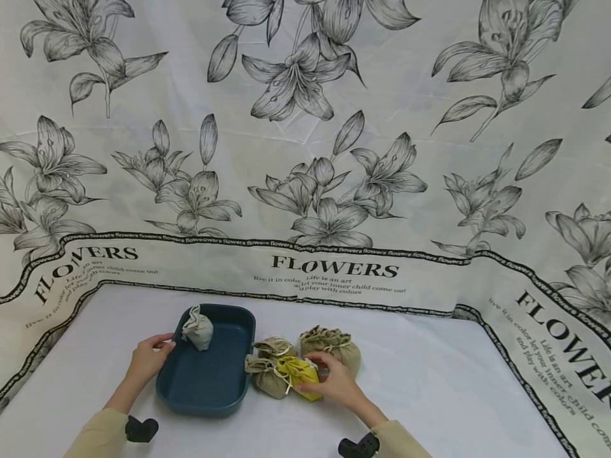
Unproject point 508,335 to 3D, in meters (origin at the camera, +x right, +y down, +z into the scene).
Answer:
(0.460, 0.273, 0.791)

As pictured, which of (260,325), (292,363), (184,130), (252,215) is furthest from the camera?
(260,325)

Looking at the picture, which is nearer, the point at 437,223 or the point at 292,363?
the point at 292,363

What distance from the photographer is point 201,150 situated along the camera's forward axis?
1.753 ft

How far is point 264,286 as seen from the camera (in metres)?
0.778

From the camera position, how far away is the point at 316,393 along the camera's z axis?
564mm

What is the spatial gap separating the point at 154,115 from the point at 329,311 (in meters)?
0.638

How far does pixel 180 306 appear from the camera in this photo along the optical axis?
2.419 ft

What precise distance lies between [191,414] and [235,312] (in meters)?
0.226

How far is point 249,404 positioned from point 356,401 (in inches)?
8.05

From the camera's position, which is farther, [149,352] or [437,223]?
[437,223]

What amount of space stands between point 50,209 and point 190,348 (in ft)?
1.415

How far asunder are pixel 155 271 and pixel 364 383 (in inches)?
21.66

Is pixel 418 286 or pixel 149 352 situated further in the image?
pixel 418 286

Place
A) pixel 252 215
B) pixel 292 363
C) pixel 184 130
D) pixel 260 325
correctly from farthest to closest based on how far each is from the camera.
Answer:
1. pixel 260 325
2. pixel 252 215
3. pixel 292 363
4. pixel 184 130

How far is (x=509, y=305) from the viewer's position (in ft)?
2.572

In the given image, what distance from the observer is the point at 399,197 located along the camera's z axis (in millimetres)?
641

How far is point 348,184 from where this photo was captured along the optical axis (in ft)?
1.998

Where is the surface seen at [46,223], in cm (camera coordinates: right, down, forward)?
(-51.6, -1.2, 54.2)

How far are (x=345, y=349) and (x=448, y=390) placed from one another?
231 mm

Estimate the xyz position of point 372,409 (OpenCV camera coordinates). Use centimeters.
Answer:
(10.5, 32.0, 51.3)

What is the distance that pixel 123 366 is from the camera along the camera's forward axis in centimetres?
57.7

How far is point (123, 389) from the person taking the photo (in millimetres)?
440
